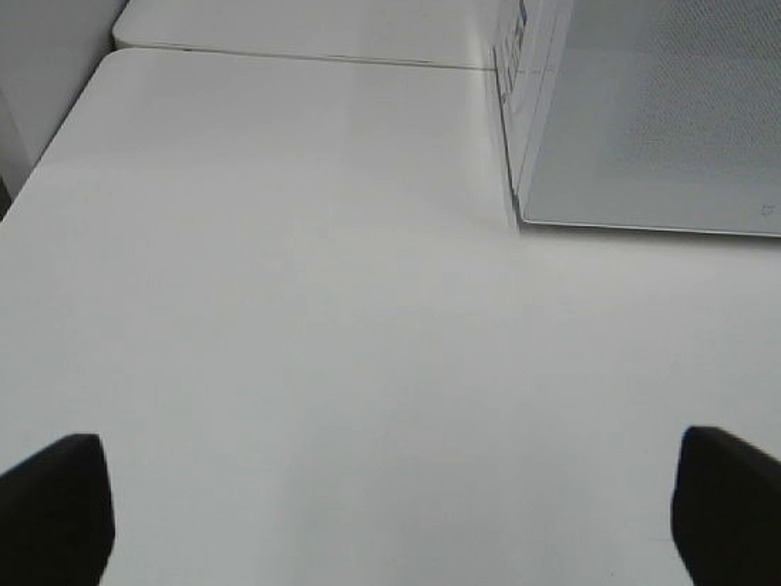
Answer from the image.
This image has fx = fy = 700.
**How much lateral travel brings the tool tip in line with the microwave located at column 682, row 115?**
About 0.194m to the right.

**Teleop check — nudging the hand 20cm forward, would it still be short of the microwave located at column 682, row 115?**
yes

